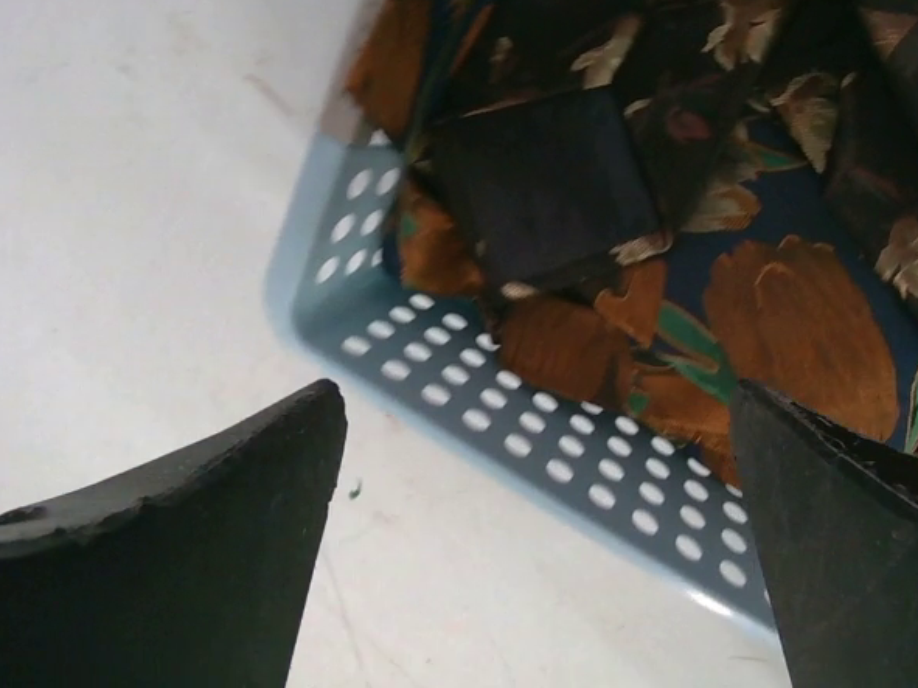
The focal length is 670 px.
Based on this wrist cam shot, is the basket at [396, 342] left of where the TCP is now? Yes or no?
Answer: Yes
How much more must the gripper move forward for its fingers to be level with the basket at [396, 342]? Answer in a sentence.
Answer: For the fingertips to be even with the basket at [396, 342], the arm must advance 4.9 cm.
